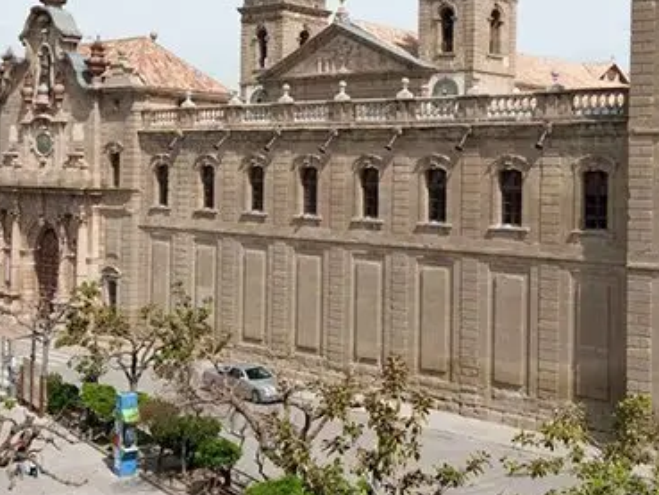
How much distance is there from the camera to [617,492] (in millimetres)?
16644

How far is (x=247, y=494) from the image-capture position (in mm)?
25210

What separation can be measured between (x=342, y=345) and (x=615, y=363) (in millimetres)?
11954

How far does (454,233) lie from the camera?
3666cm

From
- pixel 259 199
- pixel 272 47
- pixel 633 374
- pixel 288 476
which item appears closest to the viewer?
pixel 288 476

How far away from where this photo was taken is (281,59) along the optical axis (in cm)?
6103

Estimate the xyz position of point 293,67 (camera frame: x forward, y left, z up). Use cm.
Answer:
(5843, 191, 985)

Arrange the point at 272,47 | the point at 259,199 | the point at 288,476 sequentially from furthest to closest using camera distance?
the point at 272,47
the point at 259,199
the point at 288,476

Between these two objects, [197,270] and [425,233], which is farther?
[197,270]

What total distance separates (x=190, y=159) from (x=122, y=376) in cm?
952

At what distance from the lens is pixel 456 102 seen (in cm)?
3636

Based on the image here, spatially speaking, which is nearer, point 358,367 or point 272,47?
point 358,367

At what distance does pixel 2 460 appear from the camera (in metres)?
24.4

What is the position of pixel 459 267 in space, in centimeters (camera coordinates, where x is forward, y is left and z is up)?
(3660, -448, -67)

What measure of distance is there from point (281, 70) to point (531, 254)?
93.1 feet

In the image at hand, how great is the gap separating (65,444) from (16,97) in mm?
26349

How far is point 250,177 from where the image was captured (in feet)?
147

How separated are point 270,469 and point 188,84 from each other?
86.8 ft

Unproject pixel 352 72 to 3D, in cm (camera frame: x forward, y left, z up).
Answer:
(5462, -121, 897)

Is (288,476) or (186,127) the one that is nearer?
(288,476)

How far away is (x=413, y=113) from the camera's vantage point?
124ft

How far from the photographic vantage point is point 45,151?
177 ft

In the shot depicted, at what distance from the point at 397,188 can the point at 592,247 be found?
8306mm
